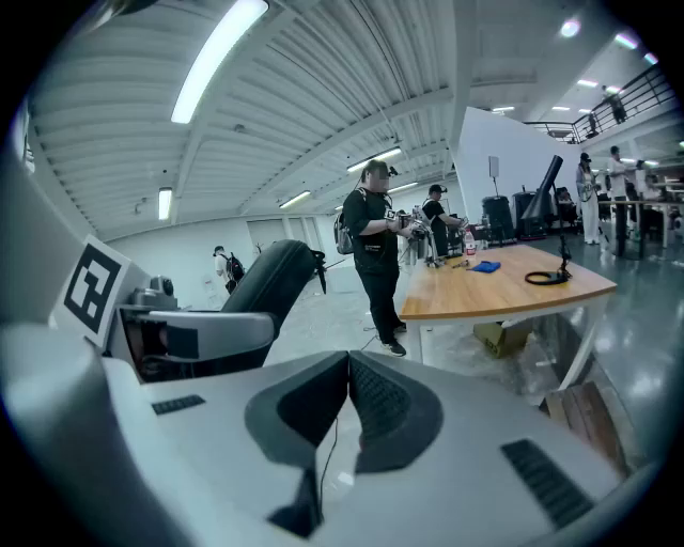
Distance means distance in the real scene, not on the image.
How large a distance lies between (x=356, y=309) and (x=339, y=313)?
29.0 cm

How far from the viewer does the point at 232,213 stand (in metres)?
3.829

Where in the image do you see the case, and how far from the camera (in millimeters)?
(268, 281), 137 millimeters

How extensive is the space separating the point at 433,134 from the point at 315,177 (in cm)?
293.4

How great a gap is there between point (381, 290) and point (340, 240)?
24.09 inches

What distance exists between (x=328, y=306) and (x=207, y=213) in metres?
3.940

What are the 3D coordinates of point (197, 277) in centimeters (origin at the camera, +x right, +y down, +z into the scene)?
(-359.2, 13.6, 313.3)

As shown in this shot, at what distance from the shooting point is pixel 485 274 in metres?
0.716

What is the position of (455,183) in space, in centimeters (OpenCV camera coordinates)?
(352.8, -281.0, 414.7)

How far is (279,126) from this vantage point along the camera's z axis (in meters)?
1.770

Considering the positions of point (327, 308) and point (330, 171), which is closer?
point (327, 308)

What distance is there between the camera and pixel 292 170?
2806 millimetres

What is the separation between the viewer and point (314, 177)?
12.088 feet

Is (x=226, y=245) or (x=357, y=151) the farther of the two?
(x=226, y=245)

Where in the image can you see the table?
(502,292)

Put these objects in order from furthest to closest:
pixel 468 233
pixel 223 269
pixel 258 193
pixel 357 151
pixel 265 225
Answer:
pixel 265 225
pixel 258 193
pixel 357 151
pixel 223 269
pixel 468 233

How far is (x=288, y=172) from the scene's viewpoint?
286.4 centimetres

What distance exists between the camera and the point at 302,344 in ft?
6.367

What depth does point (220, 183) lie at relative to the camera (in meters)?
2.525
